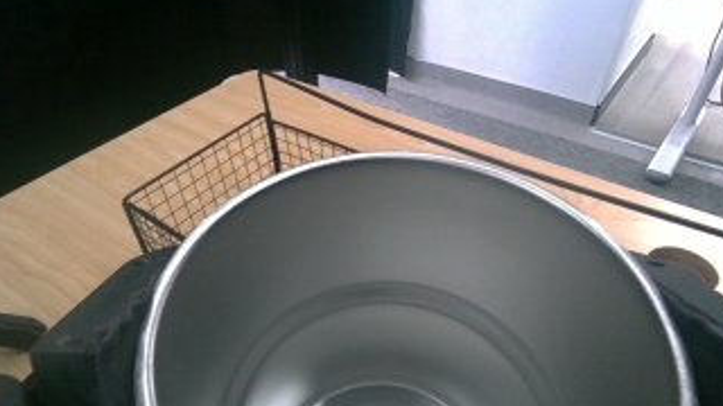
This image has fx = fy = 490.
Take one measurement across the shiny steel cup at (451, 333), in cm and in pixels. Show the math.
Actual span: about 7.7 cm
Edge pixels: (145, 333), (674, 333)
Span in the image = 674 - 145 = 529 px
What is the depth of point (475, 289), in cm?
10.2
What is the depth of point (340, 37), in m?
1.480
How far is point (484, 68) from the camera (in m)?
1.880
